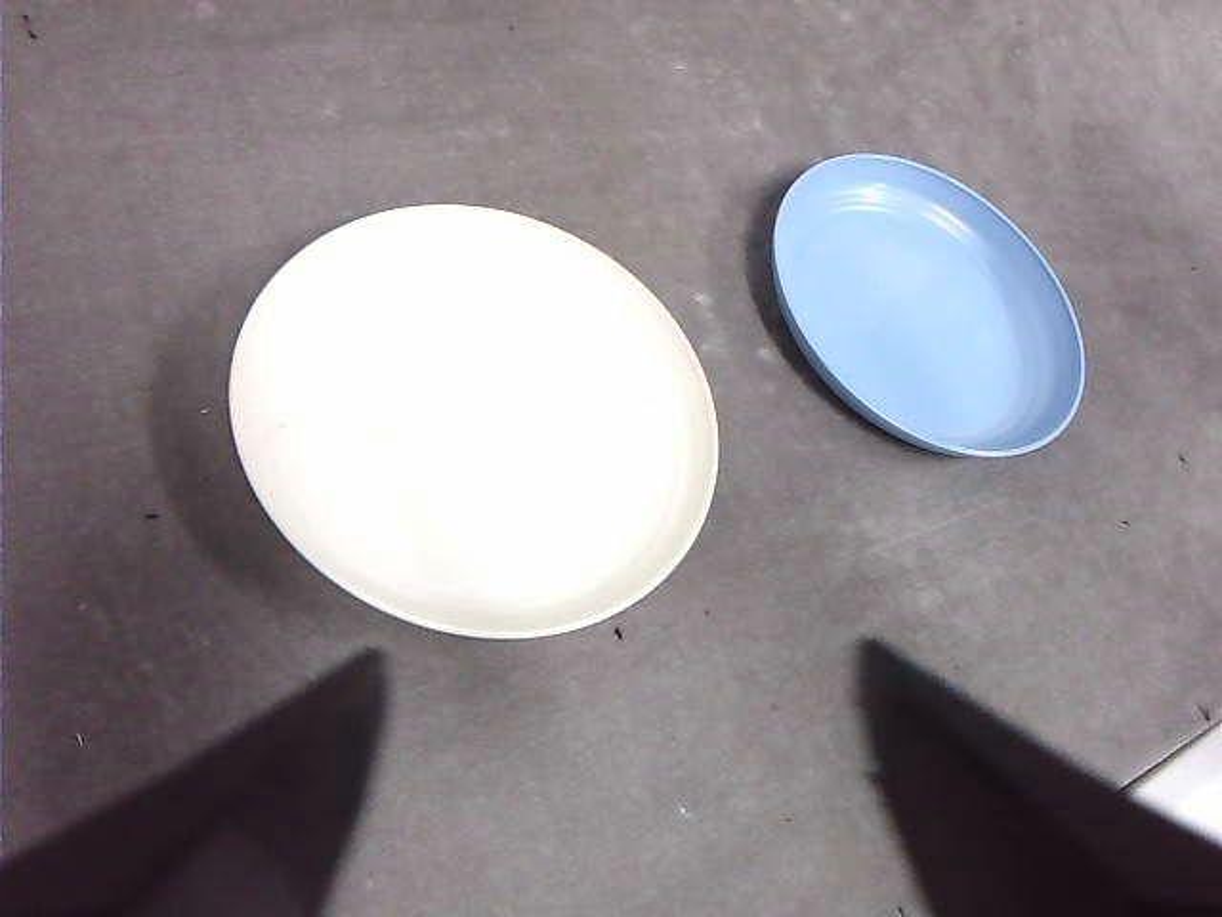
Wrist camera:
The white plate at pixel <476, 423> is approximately 7.9 inches in width.
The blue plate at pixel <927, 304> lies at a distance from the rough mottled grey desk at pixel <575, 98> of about 9.2 inches.
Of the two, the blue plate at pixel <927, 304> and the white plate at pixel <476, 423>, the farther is the blue plate.
